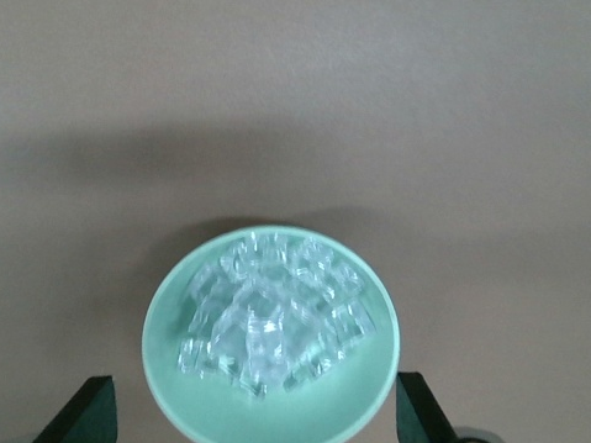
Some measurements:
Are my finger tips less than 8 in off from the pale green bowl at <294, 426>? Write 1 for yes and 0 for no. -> 1
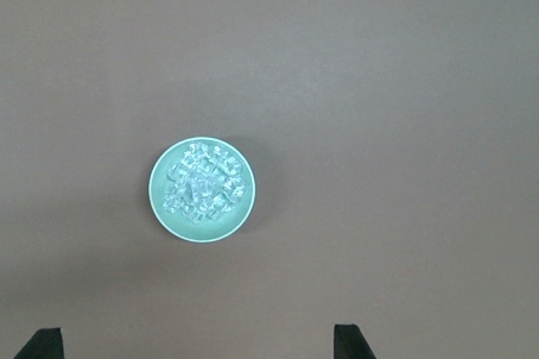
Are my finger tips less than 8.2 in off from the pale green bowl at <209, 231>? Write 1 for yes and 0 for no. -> 0
